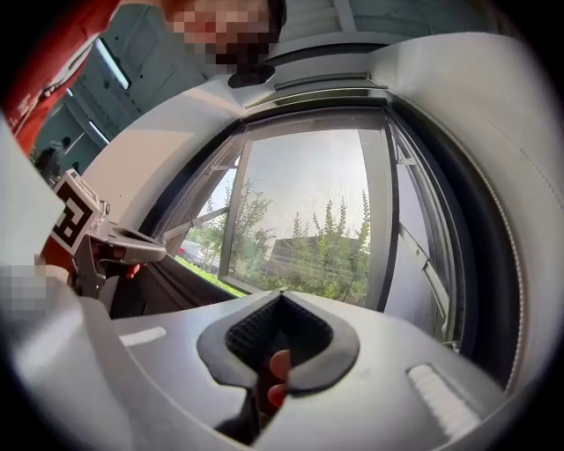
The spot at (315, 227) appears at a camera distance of 48 cm.
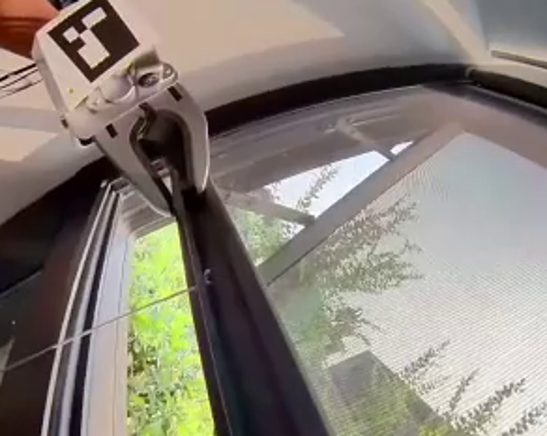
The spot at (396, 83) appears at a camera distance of 53 cm.
